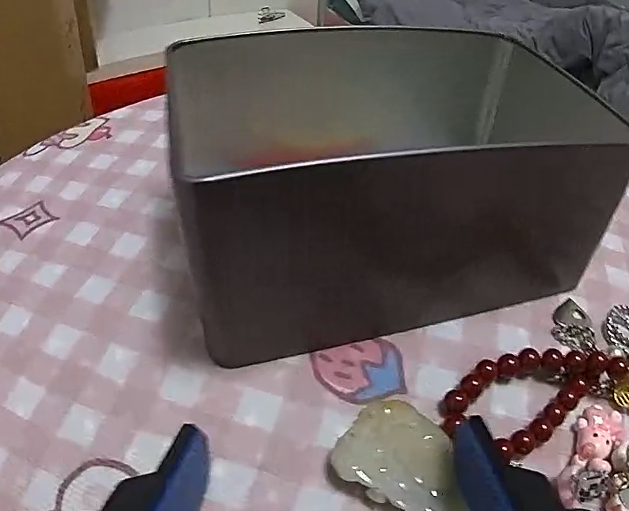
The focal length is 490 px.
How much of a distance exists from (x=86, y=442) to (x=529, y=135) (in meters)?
0.199

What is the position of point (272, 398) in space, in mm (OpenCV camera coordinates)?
(-12, 41, 136)

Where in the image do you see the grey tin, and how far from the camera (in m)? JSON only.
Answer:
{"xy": [392, 262], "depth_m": 0.130}

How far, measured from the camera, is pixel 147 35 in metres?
1.351

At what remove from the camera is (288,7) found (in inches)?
60.62

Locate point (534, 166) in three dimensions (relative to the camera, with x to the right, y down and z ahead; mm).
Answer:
(57, -25, 119)

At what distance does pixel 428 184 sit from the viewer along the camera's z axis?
11.4 centimetres

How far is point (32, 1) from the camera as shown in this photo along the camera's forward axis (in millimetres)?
668

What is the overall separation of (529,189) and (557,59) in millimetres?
1127

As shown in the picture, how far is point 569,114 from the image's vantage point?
16.3 centimetres

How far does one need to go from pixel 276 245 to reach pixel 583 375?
10.5cm

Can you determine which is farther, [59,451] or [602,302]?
[602,302]

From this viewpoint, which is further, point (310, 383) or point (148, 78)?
point (148, 78)

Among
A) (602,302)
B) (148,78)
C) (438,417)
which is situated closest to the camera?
(438,417)

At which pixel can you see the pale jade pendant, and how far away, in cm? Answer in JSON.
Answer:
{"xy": [400, 464], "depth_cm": 11.8}

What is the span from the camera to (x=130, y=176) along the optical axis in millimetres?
214

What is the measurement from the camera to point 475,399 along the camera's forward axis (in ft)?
0.445

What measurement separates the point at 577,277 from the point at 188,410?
14.5 centimetres

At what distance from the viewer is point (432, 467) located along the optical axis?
0.117 m
